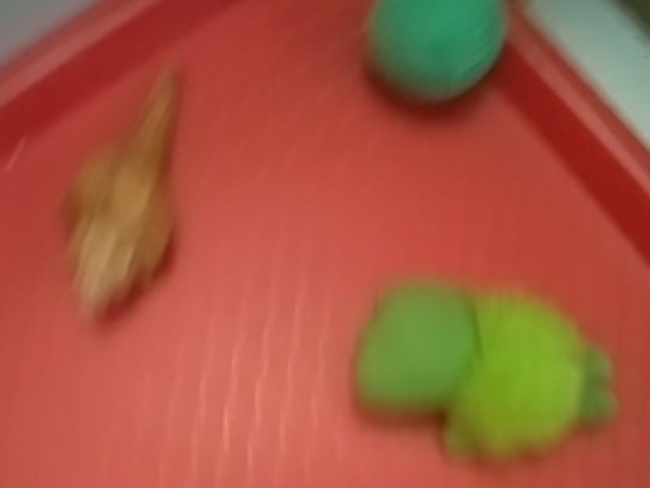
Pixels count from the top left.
For this image, determine the depth of the spot at pixel (20, 469). Reply in plain English.
=> I'd estimate 22.1 cm.
Is the gap between the camera and the spot at pixel (71, 361) smaller than 60 cm?
=> Yes.
From where this photo was taken, how far away is the spot at pixel (271, 416)? Reply in plain English.
=> 22.9 cm, roughly.
Tell me how far into the scene the spot at pixel (233, 346) sits, measured from the camera. Reply in plain English.
=> About 23.6 cm.
How far back from the lens is the spot at pixel (141, 6)? Reply in plain English.
=> The depth is 26.0 cm.
